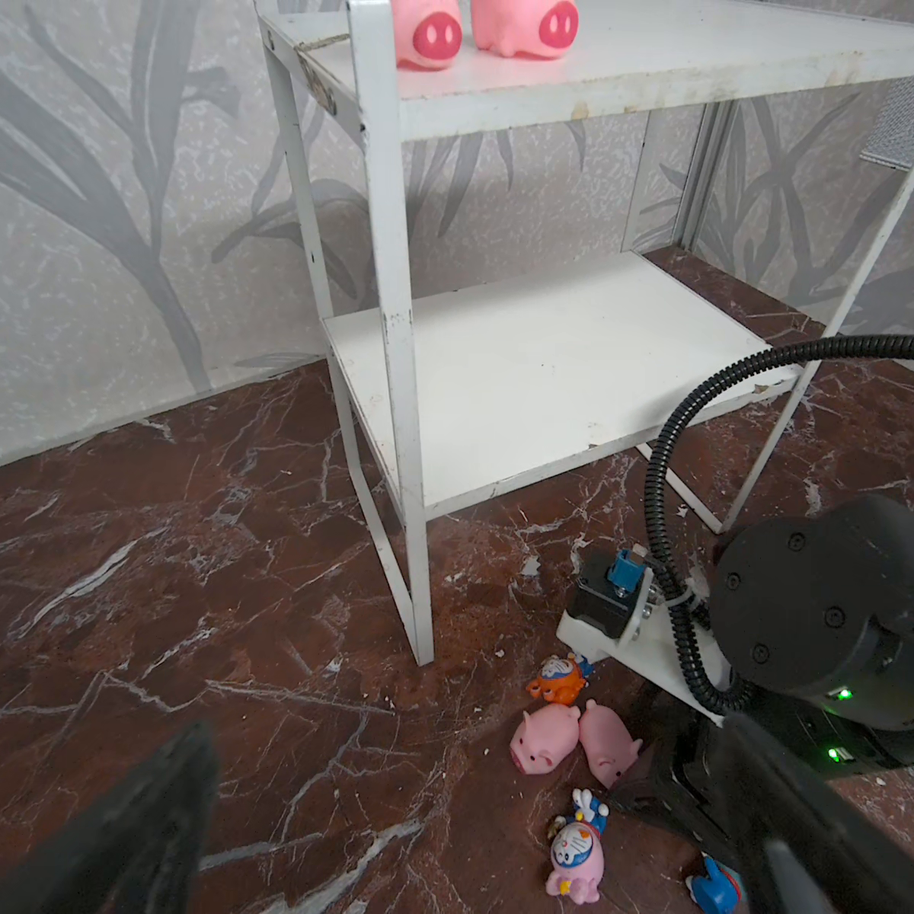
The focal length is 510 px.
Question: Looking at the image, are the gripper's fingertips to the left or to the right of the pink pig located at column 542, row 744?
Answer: left

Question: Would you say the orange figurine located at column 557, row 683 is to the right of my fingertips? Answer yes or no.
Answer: Yes

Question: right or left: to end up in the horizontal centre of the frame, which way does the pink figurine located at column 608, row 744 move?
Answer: left

